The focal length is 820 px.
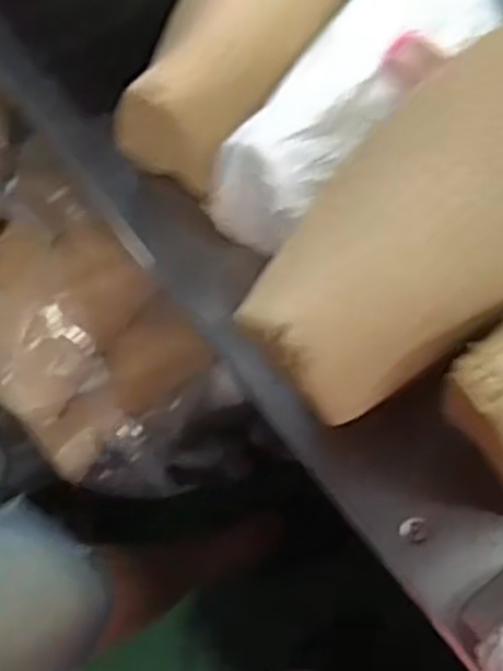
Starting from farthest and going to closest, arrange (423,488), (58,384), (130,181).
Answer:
(58,384), (130,181), (423,488)

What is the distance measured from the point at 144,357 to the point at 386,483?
32.9 centimetres

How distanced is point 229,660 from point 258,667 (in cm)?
4.4

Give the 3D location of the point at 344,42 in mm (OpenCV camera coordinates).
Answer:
(63, -186, 567)

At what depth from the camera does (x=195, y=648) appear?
3.747 feet

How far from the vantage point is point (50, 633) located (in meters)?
0.69

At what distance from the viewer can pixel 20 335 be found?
75.8 centimetres

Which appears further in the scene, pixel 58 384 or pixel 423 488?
pixel 58 384

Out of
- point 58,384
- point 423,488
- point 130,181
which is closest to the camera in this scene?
point 423,488

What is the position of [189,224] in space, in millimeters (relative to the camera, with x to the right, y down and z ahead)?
(-44, -80, 658)

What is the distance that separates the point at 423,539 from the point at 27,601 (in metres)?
0.33

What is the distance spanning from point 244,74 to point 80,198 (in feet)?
0.74

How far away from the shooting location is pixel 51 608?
694 millimetres

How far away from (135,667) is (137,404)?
51.1cm

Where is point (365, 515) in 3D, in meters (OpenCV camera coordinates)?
(0.081, 0.128, 0.571)

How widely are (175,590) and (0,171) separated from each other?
2.043ft

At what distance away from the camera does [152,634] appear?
1.14 metres

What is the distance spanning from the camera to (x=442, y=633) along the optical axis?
0.54 m

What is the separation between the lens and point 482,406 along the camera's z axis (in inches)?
13.77

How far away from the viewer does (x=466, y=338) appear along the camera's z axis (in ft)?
1.27

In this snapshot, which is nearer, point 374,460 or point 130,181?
point 374,460

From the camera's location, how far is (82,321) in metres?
0.79

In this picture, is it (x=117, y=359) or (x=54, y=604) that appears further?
(x=117, y=359)
